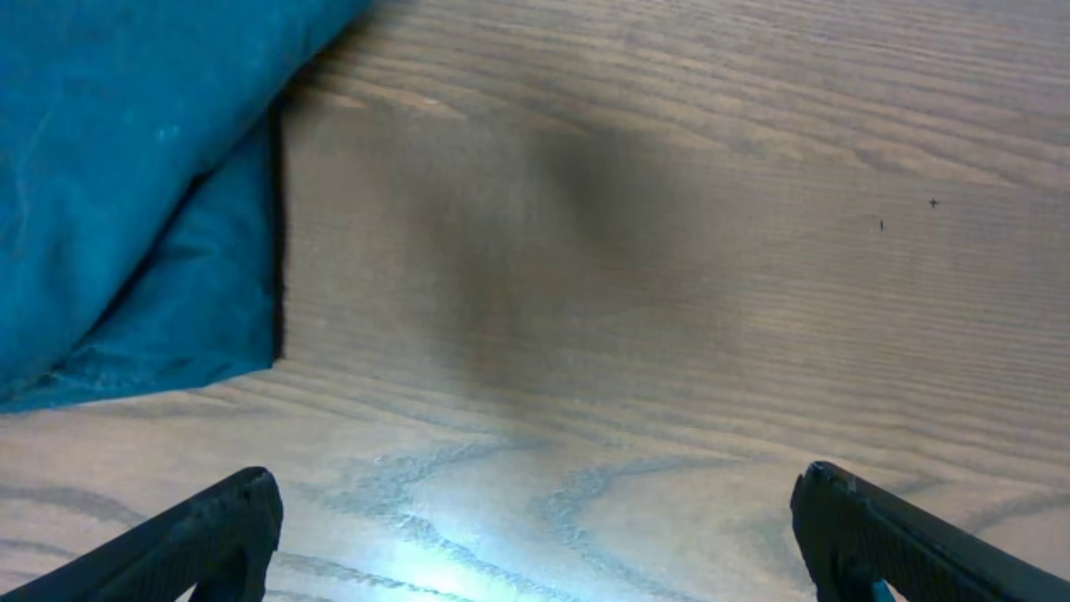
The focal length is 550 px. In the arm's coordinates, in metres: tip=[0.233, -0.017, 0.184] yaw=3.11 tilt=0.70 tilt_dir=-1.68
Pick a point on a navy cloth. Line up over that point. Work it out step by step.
Navy cloth: pixel (142, 82)
Going straight down, the gripper lands at: (511, 455)
Gap right in the image ≈ -0.164 m
Gap up in the image ≈ 0.154 m
Image right, in the arm's axes = (cos(yaw), sin(yaw)) = (cos(3.11), sin(3.11)) = (-1.000, 0.032)
Image up, in the arm's axes = (-sin(yaw), cos(yaw)) = (-0.032, -1.000)
Move = gap right × image right + gap up × image up = -0.164 × (-1.000, 0.032) + 0.154 × (-0.032, -1.000) = (0.159, -0.159) m
Goal = tip + move = (0.233, -0.017) + (0.159, -0.159) = (0.392, -0.176) m
Length of the move = √(0.159² + (-0.159)²) = 0.225 m
Lined up before the move (within 0.02 m)? 0.225 ≥ 0.02, so no
